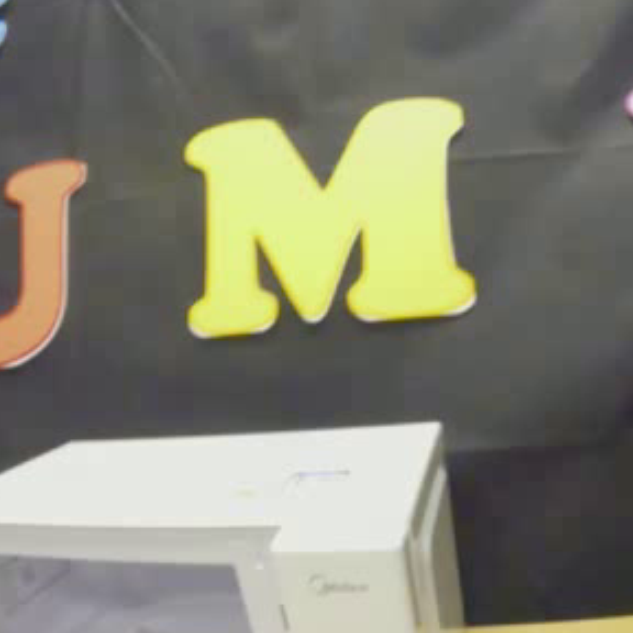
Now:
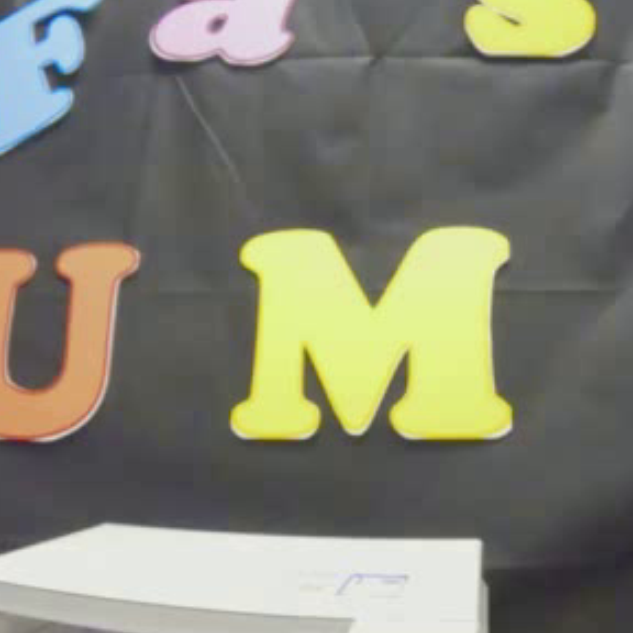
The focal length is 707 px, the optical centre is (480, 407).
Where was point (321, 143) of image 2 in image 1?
[259, 35]
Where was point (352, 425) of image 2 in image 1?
[310, 312]
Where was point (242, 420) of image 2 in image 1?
[201, 320]
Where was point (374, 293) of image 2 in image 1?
[323, 175]
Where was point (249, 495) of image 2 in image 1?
[214, 395]
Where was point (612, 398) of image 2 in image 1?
[579, 264]
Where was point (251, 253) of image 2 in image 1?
[196, 150]
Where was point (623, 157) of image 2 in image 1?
[578, 18]
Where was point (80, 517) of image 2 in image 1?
[48, 438]
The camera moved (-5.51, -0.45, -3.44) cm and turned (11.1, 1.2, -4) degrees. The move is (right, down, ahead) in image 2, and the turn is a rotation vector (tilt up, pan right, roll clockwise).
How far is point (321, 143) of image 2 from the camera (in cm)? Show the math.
Match in image 1: (259, 35)
Lens distortion: too large to triangulate
Estimated depth ≈ 84.3 cm
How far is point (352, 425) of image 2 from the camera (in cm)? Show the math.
Match in image 1: (310, 312)
Lens distortion: too large to triangulate
Estimated depth ≈ 81.7 cm
